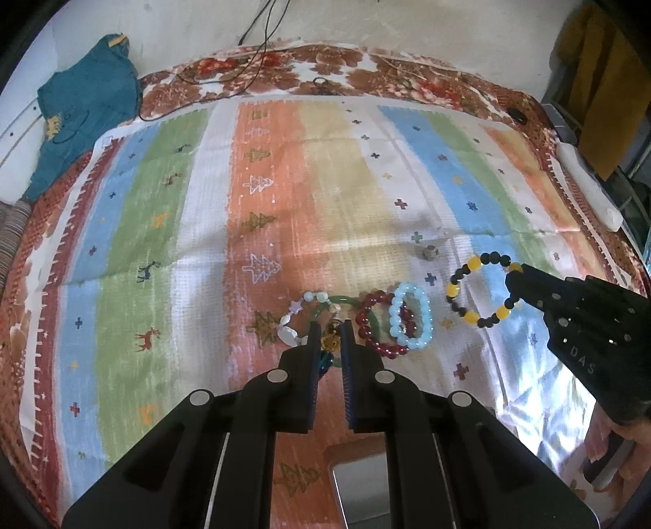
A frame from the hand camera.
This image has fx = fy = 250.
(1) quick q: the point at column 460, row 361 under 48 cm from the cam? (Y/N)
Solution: Y.
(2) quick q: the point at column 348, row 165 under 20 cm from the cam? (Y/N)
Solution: N.
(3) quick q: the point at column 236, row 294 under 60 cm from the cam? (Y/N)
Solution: Y.
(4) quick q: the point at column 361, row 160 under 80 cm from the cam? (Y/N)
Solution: Y.
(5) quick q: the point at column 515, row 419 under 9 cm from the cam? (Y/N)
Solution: N.
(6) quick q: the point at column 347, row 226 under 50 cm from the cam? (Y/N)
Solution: Y.
